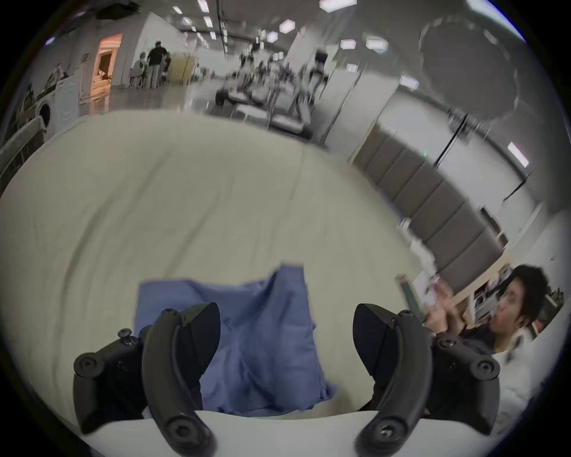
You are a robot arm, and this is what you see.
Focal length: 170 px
How far off is the spot at (304, 84) from whoever took this picture? Roughly is fine. Tell me briefly.
The spot at (304, 84) sits about 6 ft away.
camera distance: the spot at (394, 193) less than the spot at (333, 129)?
Yes
The spot at (172, 181) — depth? Roughly is fine. Tell me briefly.
1 ft from the camera.
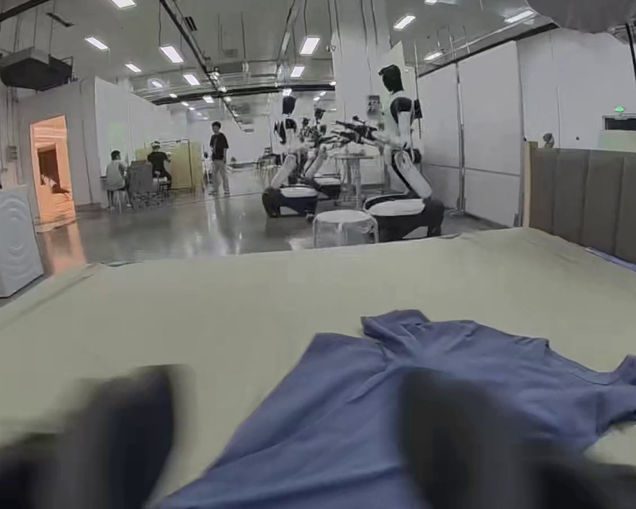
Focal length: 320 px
How far off is the spot at (100, 258) from whoever took this picture? Roughly is fine. Tell me briefly.
The spot at (100, 258) sits about 9 ft away.
camera distance: the spot at (316, 219) less than the spot at (137, 110)?
Yes
The spot at (216, 112) — depth? Roughly is fine. Tell me briefly.
24 ft from the camera.
